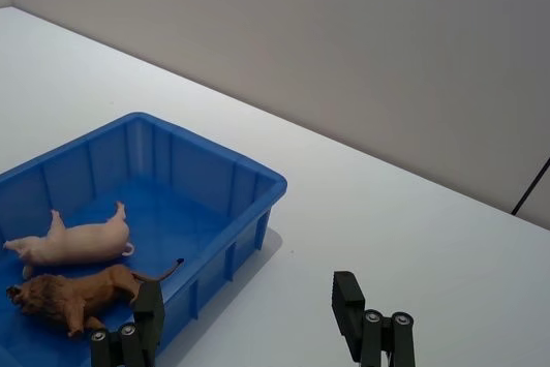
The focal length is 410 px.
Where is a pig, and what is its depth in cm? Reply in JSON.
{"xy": [91, 243], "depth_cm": 32.2}
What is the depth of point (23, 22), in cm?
77.1
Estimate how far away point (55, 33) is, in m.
0.742
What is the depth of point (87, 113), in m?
0.538
